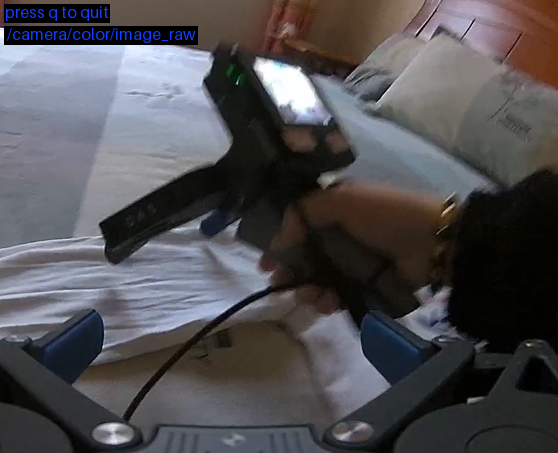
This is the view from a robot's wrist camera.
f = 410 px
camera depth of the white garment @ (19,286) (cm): 25.1
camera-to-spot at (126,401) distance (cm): 21.8
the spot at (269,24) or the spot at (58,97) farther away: spot at (269,24)
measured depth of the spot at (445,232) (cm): 21.7
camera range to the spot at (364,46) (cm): 220.3
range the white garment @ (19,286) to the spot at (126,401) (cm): 12.0
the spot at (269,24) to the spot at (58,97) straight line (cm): 194.1
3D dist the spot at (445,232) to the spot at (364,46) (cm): 228.9
